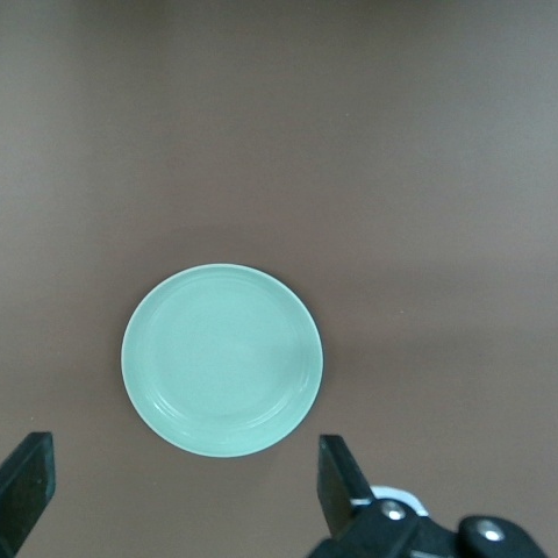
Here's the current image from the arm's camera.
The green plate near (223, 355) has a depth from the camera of 46.3 centimeters.
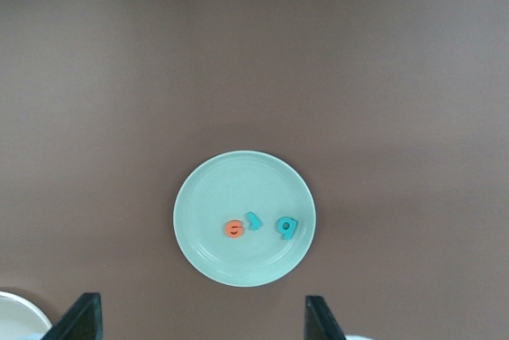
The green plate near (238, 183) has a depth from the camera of 49.9 centimeters.
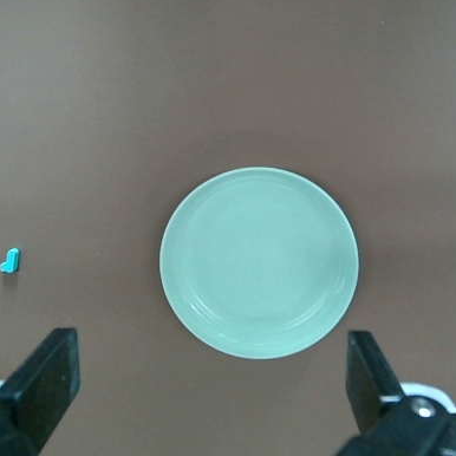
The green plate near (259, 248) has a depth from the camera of 47.6 centimeters.
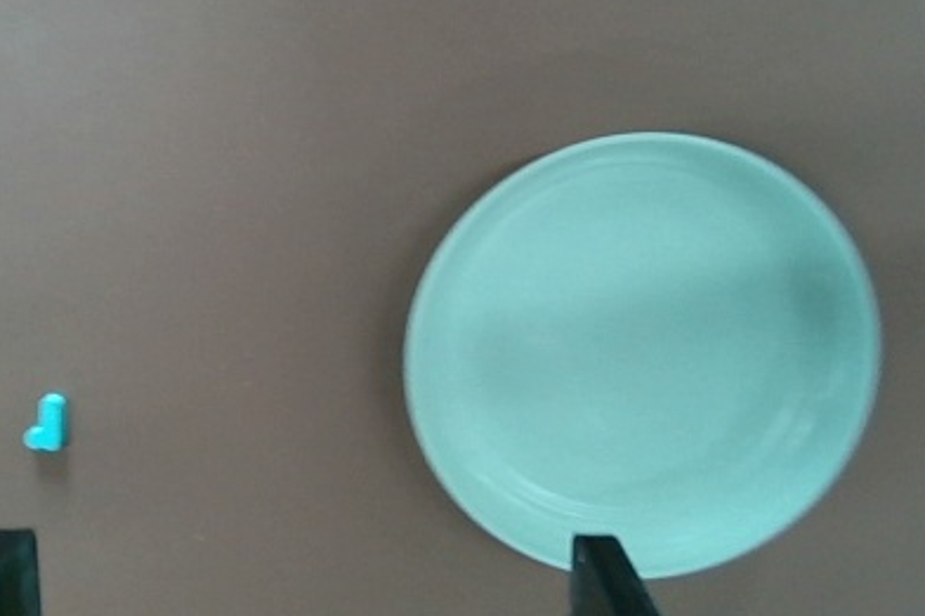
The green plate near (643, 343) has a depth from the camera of 40.6 centimeters.
